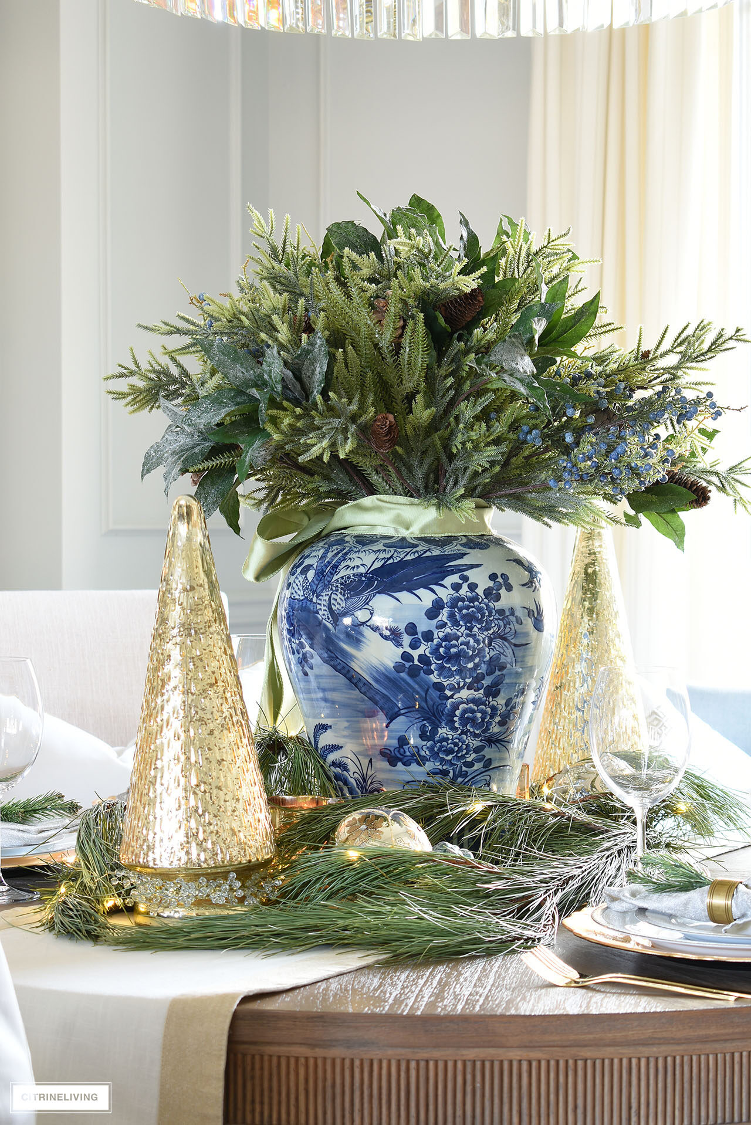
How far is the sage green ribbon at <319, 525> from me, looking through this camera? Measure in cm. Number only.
178.6
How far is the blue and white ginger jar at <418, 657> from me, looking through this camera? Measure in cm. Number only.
164.8
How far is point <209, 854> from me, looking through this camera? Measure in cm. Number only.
144.7
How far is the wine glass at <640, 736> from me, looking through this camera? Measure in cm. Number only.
148.9
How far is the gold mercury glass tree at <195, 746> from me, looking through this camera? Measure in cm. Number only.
146.5
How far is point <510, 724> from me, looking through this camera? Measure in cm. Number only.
170.6
